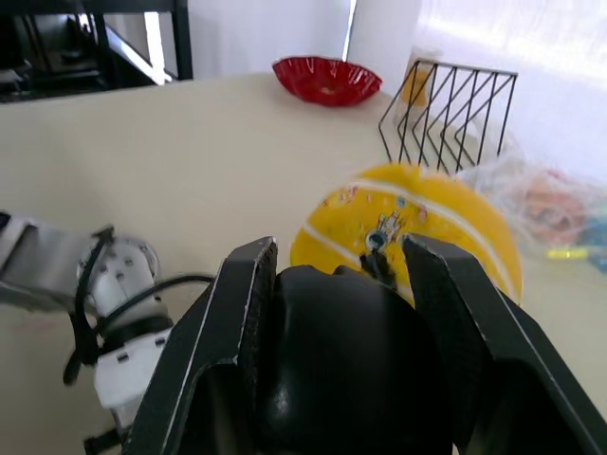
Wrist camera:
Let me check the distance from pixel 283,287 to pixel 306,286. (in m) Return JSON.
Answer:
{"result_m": 0.006}
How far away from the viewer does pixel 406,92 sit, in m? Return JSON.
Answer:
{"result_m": 0.688}
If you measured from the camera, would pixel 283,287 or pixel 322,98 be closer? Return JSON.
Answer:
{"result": "pixel 283,287"}
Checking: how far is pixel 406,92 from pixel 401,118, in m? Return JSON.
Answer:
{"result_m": 0.050}
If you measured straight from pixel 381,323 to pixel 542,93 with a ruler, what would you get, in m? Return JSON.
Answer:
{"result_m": 0.789}
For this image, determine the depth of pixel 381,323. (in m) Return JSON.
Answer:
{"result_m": 0.075}
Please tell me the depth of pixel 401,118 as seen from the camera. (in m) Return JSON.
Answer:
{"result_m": 0.714}
